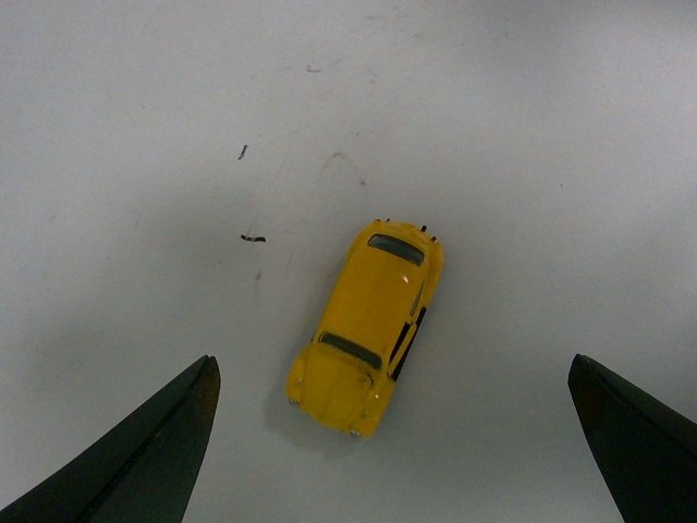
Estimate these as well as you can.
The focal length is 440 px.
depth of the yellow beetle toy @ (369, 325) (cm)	17.4
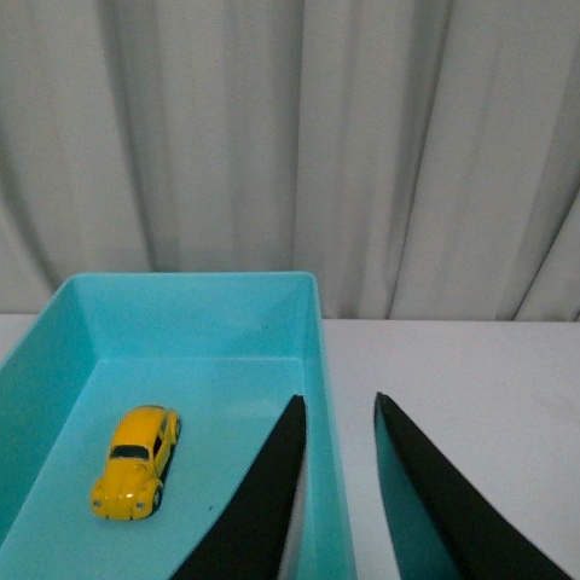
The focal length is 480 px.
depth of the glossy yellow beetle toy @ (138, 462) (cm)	36.2
